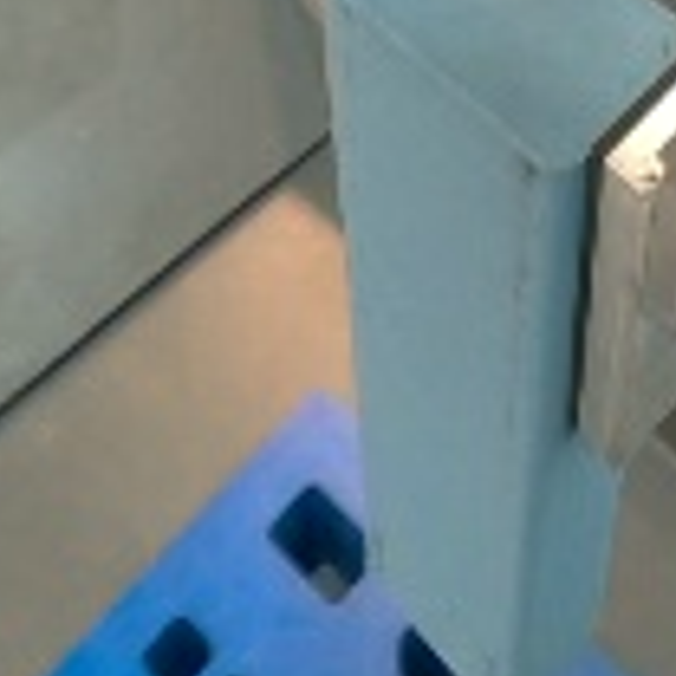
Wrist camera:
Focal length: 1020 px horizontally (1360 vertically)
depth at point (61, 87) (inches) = 22.1
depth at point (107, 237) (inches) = 22.3
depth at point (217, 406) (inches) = 20.8
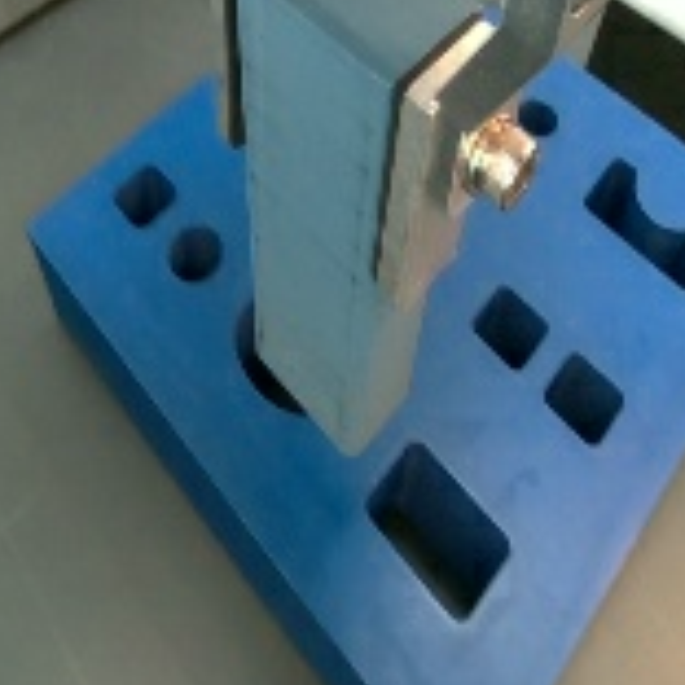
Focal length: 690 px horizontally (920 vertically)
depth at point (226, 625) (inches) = 10.1
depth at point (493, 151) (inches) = 4.5
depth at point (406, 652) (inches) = 8.3
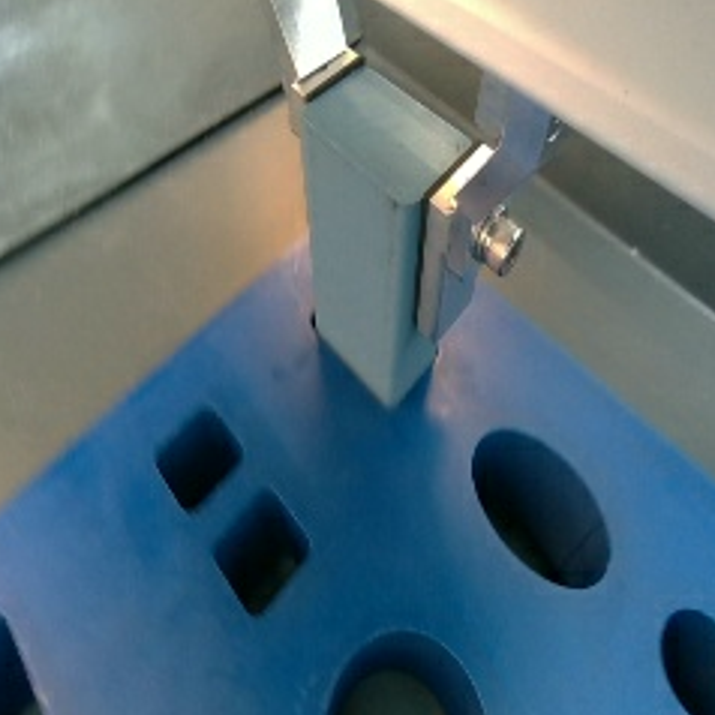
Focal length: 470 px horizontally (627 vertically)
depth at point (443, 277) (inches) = 4.5
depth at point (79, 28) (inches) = 10.6
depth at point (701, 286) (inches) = 9.4
